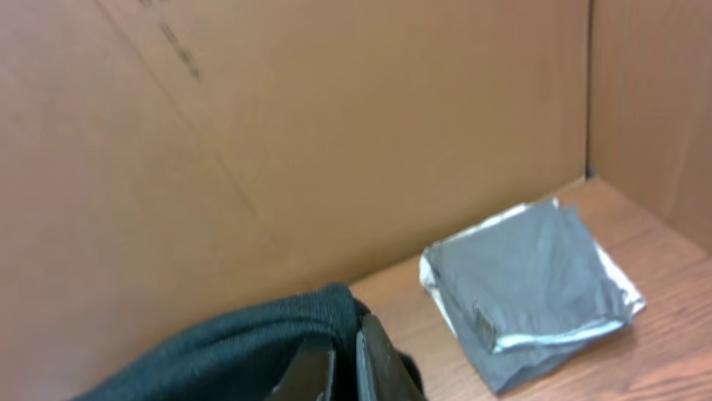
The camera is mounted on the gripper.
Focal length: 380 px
foreground pick, point (259,296) vs point (180,7):
Point (180,7).
point (410,175) vs point (166,130) closest:
Point (166,130).
measured depth of point (698,237):
654 millimetres.
depth of point (692,353):
553 millimetres.
point (166,130) ↔ point (410,175) distance:
424 millimetres.
